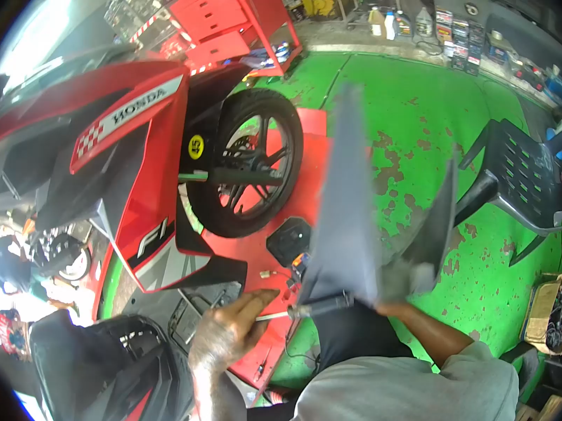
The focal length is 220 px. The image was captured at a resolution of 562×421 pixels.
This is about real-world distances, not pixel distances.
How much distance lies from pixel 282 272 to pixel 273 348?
29.1 centimetres

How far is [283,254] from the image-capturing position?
0.780 metres

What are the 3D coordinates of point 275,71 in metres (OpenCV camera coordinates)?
(-0.054, -0.969, 1.285)

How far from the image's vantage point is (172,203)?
0.286 meters

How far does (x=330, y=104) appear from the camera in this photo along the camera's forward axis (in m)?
1.181

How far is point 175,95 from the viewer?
24.8 centimetres

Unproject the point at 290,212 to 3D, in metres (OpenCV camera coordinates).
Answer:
(0.038, 0.009, 0.827)

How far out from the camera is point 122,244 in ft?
0.696

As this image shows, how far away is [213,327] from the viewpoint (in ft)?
0.804

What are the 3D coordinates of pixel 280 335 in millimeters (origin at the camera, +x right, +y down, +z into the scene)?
(-7, 450, 684)

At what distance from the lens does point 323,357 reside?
45.8cm

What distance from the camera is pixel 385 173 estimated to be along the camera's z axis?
35.52 inches

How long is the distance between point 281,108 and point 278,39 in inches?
73.32

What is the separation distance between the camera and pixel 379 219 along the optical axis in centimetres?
83.5

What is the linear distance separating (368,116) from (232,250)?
3.132 ft

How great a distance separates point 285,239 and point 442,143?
3.030ft
